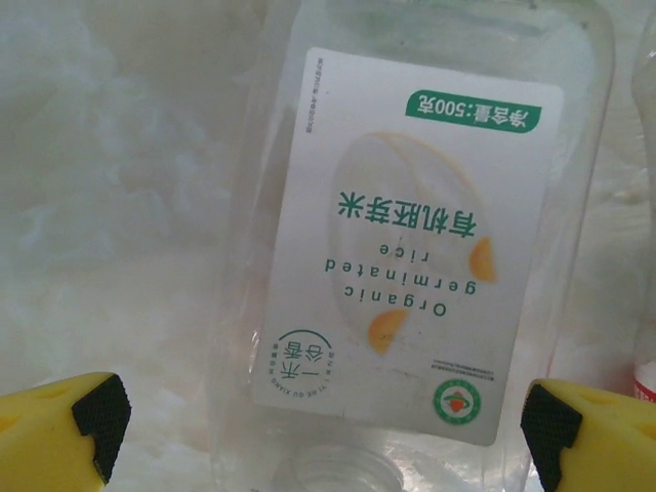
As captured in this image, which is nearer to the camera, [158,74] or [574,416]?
[574,416]

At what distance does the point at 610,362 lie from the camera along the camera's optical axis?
14.5 centimetres

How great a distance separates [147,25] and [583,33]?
0.158m

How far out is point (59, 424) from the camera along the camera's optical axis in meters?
0.071

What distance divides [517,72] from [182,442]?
0.607 ft

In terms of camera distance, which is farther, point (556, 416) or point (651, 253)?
point (651, 253)

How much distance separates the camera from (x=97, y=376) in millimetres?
86

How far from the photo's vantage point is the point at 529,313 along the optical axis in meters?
0.146

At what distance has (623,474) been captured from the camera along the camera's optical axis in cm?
6.6

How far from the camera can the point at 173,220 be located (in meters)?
0.151

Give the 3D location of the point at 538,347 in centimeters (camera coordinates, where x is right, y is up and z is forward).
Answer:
(8.0, -3.6, 14.6)

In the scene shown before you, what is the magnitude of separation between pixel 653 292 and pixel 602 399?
91 millimetres

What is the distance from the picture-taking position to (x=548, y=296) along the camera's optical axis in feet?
0.477

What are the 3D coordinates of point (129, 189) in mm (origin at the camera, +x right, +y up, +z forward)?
(-72, 23, 151)

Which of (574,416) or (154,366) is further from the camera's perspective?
(154,366)

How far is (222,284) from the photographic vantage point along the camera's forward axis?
15.1 centimetres

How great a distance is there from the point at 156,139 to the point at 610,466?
15.9cm
